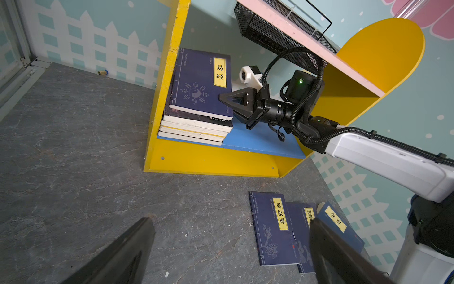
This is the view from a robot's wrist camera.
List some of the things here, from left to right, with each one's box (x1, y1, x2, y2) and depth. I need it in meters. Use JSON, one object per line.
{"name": "white picket fence", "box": [21, 0, 161, 89], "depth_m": 0.517}
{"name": "yellow shelf", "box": [144, 0, 424, 178], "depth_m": 0.481}
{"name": "black wire mesh basket", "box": [234, 0, 337, 74], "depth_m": 0.419}

